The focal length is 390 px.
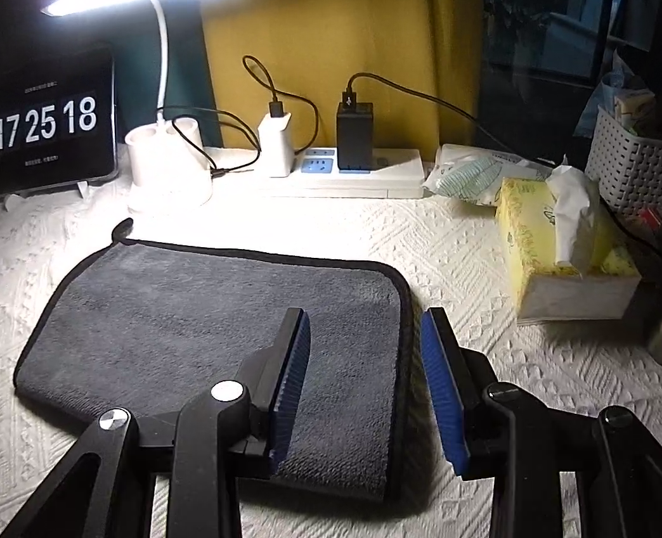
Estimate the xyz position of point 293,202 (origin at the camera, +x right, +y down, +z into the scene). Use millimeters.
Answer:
(-41, -71, 414)

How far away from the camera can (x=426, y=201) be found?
411 millimetres

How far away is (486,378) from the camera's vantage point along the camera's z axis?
0.283 feet

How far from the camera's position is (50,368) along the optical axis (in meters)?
0.238

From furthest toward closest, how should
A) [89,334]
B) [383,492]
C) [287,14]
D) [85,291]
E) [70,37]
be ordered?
1. [70,37]
2. [287,14]
3. [85,291]
4. [89,334]
5. [383,492]

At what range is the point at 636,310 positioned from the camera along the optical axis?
0.877ft

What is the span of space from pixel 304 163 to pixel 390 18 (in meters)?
0.186

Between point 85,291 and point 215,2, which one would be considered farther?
point 215,2

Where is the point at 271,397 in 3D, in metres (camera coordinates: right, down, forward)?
(-0.013, 0.028, 0.082)

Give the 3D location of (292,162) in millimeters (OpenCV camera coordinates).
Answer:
(-44, -116, 419)

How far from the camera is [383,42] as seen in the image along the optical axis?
0.342 m

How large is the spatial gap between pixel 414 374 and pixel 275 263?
0.151 meters

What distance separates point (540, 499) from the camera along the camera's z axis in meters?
0.050

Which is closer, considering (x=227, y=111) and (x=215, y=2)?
(x=215, y=2)

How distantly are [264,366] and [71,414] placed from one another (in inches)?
8.71

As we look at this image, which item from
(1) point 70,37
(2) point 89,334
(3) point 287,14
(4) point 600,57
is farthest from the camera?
(4) point 600,57

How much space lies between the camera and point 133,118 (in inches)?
18.38

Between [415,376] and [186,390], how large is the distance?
15.5 cm

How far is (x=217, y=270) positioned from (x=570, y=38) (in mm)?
2327

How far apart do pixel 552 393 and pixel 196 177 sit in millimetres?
425

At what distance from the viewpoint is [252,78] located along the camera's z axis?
1.362 feet

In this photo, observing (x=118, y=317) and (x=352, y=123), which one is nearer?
(x=118, y=317)

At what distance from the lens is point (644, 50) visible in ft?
4.204
